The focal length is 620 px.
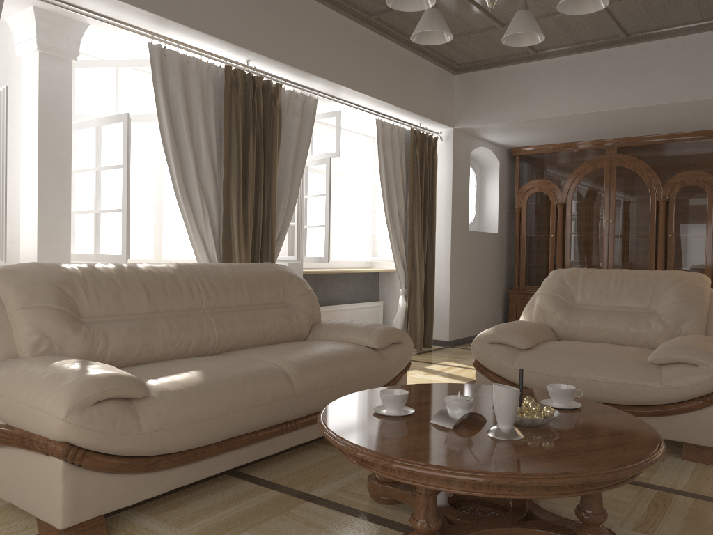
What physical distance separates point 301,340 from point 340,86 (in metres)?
2.31

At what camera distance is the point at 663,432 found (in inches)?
120

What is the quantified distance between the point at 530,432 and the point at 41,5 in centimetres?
335

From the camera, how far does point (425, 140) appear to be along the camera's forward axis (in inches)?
242

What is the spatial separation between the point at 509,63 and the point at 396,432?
16.4ft

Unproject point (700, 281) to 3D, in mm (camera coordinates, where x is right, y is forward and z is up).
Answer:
(1991, 3571, -83)

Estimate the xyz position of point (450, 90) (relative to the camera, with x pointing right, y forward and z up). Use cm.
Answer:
(98, 641, 183)

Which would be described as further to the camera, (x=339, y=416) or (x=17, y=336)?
(x=17, y=336)

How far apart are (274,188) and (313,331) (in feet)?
4.23

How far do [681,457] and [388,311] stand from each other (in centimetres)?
416

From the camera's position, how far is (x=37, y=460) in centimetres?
201

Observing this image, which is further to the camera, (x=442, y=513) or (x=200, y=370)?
(x=200, y=370)

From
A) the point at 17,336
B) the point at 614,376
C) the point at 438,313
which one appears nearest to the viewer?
the point at 17,336

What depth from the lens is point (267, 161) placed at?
14.5ft

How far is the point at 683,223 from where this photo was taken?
6.51 m

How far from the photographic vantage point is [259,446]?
2.62 metres

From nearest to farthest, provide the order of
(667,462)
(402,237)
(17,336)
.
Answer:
1. (17,336)
2. (667,462)
3. (402,237)

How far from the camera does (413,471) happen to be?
1.69 m

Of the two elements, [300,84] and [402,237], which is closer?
[300,84]

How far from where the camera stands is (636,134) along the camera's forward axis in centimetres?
660

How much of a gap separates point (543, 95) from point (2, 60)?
451 cm

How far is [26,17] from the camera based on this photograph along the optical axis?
11.5 feet

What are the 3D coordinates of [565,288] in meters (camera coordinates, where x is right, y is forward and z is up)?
(1.32, 3.91, -0.13)
